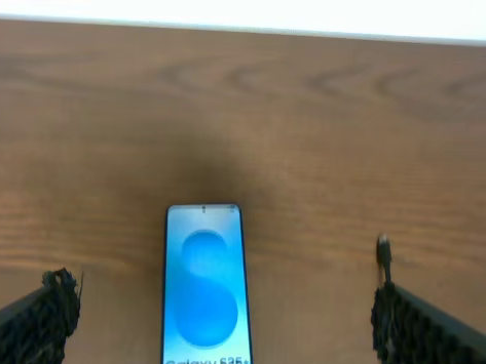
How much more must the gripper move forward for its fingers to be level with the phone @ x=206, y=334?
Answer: roughly 127 millimetres
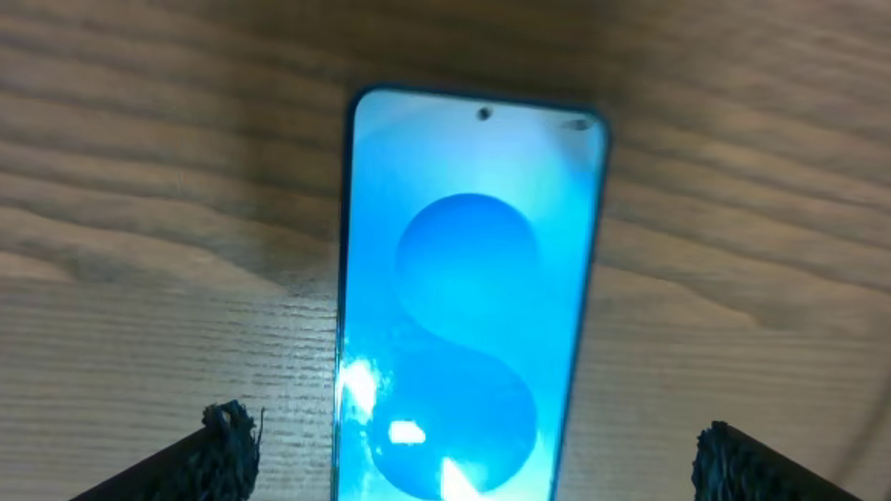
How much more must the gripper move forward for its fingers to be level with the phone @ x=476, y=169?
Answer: roughly 71 millimetres
